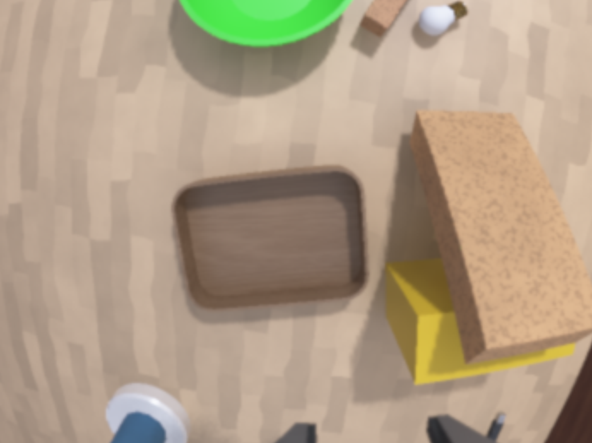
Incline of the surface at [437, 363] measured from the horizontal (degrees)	0 degrees
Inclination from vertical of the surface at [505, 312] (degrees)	44 degrees
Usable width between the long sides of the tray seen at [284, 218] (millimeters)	94 millimeters
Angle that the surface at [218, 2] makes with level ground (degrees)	43 degrees
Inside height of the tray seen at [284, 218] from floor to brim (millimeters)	27 millimeters
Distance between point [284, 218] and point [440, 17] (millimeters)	193 millimeters
